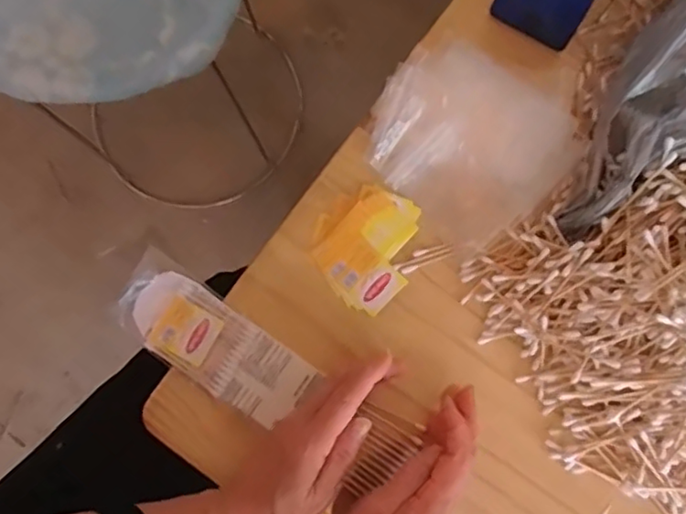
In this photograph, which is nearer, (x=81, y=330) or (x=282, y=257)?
(x=282, y=257)

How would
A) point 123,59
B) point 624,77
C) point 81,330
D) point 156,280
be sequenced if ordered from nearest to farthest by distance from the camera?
point 624,77 → point 156,280 → point 123,59 → point 81,330

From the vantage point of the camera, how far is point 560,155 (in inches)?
19.10

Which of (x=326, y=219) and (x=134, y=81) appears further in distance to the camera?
(x=134, y=81)

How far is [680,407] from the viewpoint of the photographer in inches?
17.20

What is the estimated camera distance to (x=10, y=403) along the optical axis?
963mm

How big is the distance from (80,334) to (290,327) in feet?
2.02

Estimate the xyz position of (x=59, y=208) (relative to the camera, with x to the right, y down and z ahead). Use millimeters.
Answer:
(-464, -79, 1030)

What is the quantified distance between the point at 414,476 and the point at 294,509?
0.08 meters

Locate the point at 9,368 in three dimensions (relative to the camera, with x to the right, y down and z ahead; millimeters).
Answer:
(-526, 175, 999)

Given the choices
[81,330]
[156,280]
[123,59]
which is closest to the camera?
[156,280]

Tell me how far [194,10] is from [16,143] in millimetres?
570

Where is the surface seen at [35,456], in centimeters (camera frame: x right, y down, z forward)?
(-24.6, 16.0, 50.8)

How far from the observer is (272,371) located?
479mm

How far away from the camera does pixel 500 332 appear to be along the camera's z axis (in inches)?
18.69

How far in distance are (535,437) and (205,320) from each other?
10.46 inches

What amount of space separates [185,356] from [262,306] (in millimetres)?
69

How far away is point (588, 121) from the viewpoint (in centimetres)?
48.9

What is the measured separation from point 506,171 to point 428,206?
6.5cm

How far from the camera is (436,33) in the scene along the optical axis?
515 millimetres

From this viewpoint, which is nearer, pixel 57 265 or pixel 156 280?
pixel 156 280

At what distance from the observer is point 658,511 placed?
1.493 feet

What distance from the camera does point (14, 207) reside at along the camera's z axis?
1038 mm
